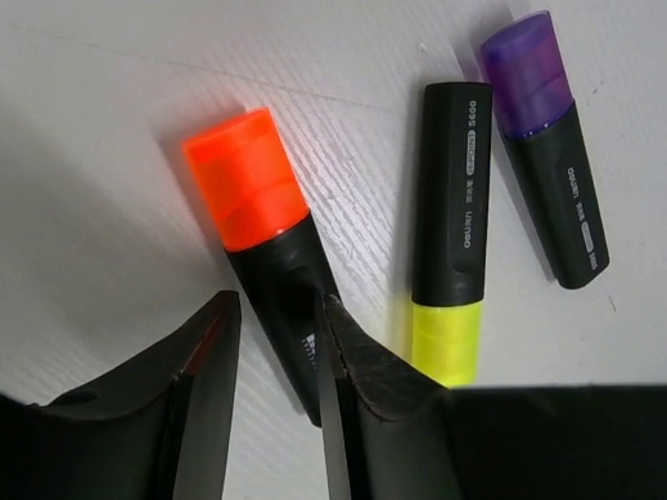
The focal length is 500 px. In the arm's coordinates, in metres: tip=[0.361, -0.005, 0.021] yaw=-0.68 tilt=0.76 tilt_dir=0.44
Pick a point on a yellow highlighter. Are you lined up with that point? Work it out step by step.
Yellow highlighter: at (454, 149)
Spot straight below the gripper: (274, 302)
Error right in the picture ≈ 0.060 m
Error up in the picture ≈ 0.043 m
Picture right, in the arm's axes = (cos(yaw), sin(yaw)) = (cos(-0.68), sin(-0.68)) = (0.778, -0.629)
Picture up, in the arm's axes = (-sin(yaw), cos(yaw)) = (0.629, 0.778)
Move = error right * picture right + error up * picture up = 0.060 * (0.778, -0.629) + 0.043 * (0.629, 0.778) = (0.074, -0.004) m
Target = tip + move = (0.361, -0.005) + (0.074, -0.004) = (0.435, -0.009) m
Distance to move = sqrt(0.074^2 + (-0.004)^2) = 0.074 m
Lined up (within 0.02 m)? 0.074 >= 0.02, so no
